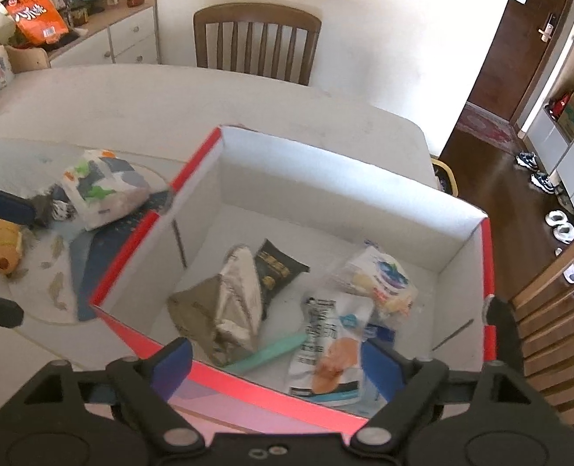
Input: I need the depth offset of the chair at (x=257, y=14) relative to the spot at pixel (x=337, y=313), please.
Output: Approx. 68.6 cm
Input: I need the depth offset of the spot at pixel (x=341, y=136) relative to the tissue pack at (x=104, y=186), please.
Output: Approx. 17.6 cm
Input: I need the depth offset of the spot at pixel (x=504, y=206) relative to the spot at pixel (x=231, y=329), please.
Output: Approx. 145.1 cm
Input: I need the depth offset of the spot at pixel (x=287, y=204) relative to the spot at pixel (x=151, y=315), please.
Output: Approx. 8.3 cm
